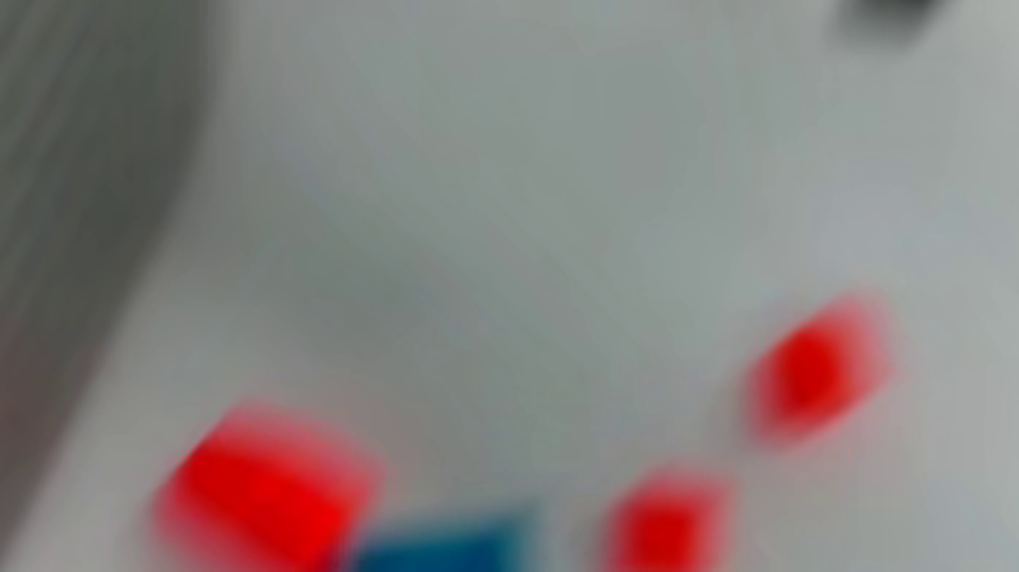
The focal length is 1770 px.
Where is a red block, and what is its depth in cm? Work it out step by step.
Location: (670, 520)
Endpoints: (608, 531), (725, 540)
Apparent size = sqrt((725 - 608)^2 + (540 - 531)^2) = 117 px
Physical size ≈ 2.1 cm
Distance from the camera = focal length * physical size / apparent size = 1770 * 2.1 / 117 = 31.8 cm
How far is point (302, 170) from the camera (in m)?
0.342
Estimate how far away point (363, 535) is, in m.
0.313
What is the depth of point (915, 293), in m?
0.347
